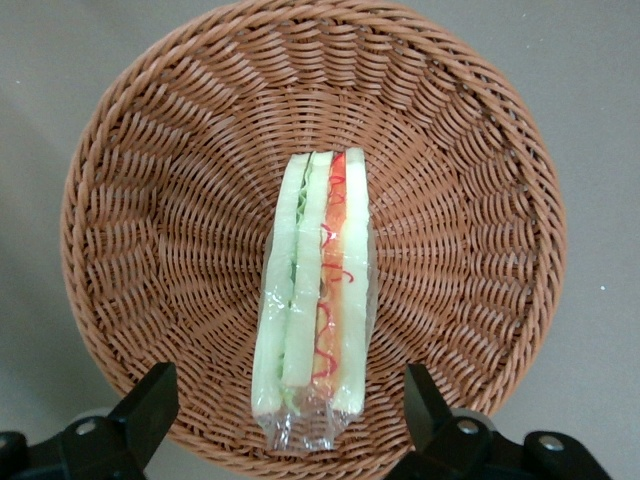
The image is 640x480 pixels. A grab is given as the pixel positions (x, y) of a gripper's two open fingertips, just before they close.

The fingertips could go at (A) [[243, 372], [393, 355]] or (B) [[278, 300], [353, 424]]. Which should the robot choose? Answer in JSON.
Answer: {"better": "A", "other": "slips"}

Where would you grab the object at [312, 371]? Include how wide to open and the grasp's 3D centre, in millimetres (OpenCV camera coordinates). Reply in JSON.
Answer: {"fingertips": [[225, 319], [406, 301]], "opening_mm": 87, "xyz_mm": [-4, 31, 184]}

